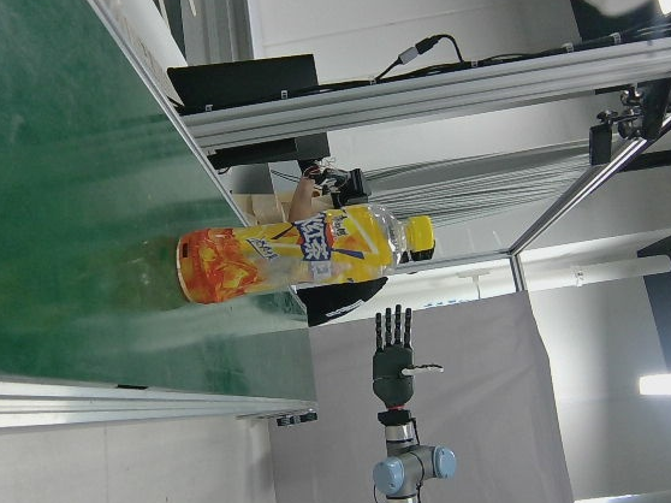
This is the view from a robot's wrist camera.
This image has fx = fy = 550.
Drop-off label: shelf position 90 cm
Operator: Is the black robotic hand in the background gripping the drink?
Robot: No, it isn't.
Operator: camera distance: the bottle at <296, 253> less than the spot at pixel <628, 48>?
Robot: Yes
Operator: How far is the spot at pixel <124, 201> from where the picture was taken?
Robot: 0.368 meters or so.
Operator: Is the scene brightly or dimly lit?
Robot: Brightly
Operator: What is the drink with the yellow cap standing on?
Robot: It is standing on a green tabletop.
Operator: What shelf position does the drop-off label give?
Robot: 90 cm
